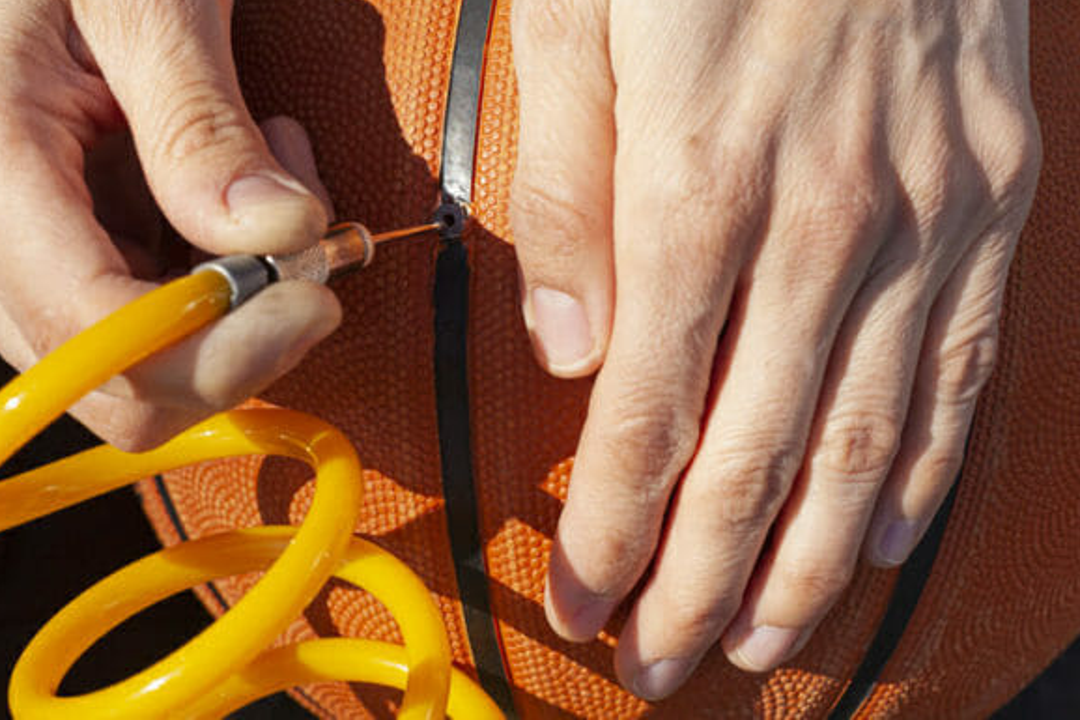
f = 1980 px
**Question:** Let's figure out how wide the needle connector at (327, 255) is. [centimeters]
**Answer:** 0.8 cm

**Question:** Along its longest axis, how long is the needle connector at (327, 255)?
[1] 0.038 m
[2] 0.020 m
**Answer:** 2

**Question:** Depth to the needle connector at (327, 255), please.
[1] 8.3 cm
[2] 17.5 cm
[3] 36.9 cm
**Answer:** 3

